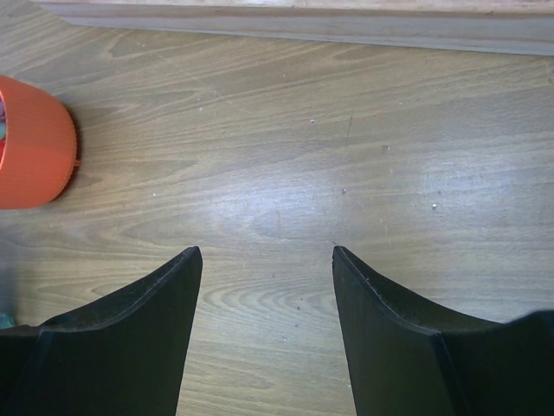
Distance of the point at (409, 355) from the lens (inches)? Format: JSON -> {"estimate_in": 2.4}
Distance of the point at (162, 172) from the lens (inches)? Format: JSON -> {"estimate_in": 14.2}
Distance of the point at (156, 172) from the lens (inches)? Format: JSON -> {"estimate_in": 14.4}
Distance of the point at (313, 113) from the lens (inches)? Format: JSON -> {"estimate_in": 11.8}
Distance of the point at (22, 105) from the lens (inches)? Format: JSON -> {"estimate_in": 13.0}
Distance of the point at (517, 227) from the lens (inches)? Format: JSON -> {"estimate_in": 9.4}
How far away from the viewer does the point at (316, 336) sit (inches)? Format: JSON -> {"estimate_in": 11.5}
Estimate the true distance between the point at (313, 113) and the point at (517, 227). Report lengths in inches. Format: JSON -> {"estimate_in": 7.1}
